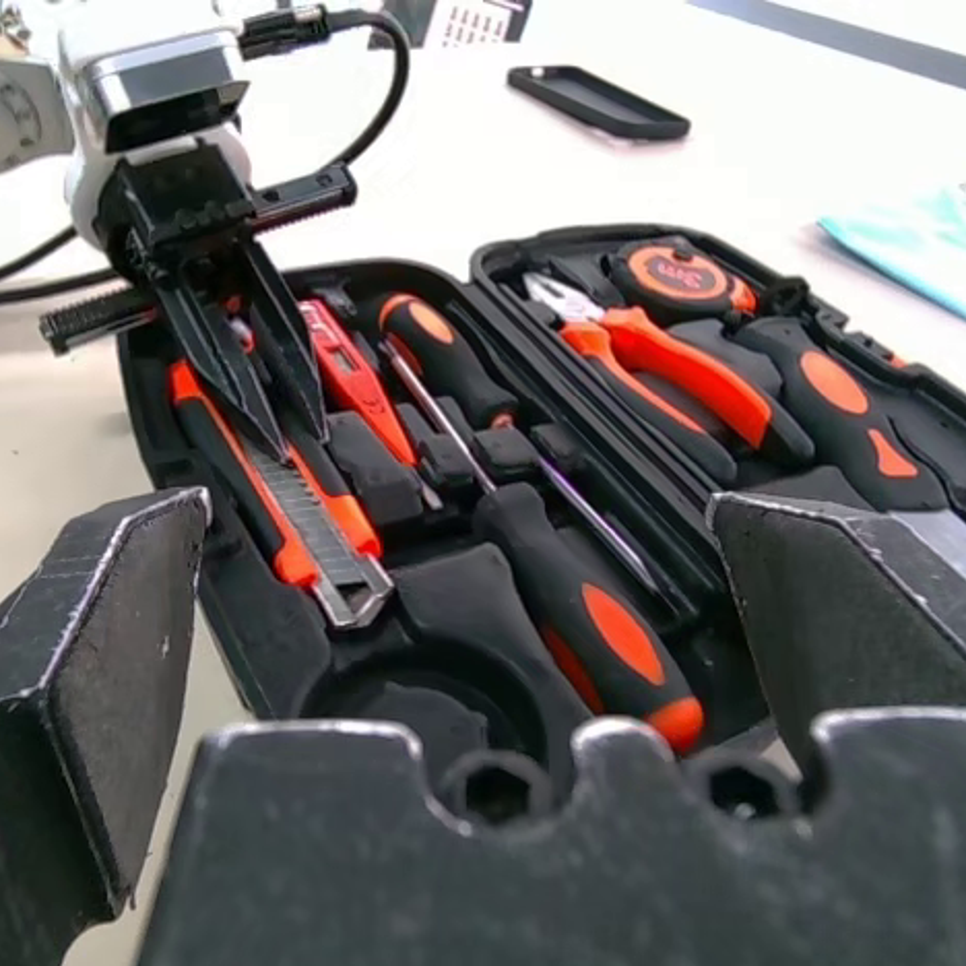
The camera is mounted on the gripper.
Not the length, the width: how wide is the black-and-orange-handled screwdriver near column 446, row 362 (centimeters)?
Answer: 2.2
